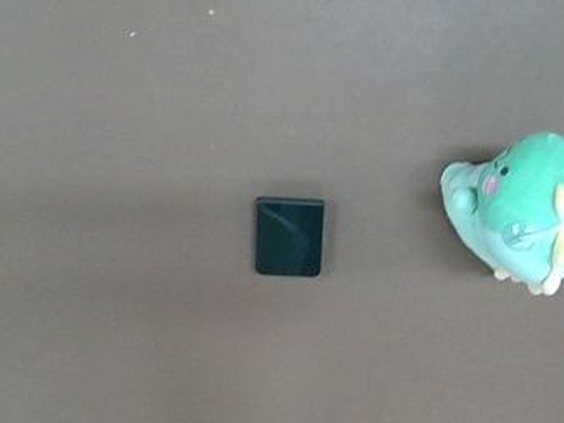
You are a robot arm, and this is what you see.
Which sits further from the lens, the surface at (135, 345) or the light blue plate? not in the image
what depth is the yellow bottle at no yellow bottle in view
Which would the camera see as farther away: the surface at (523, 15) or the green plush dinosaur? the surface at (523, 15)
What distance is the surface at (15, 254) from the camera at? 71.5 cm
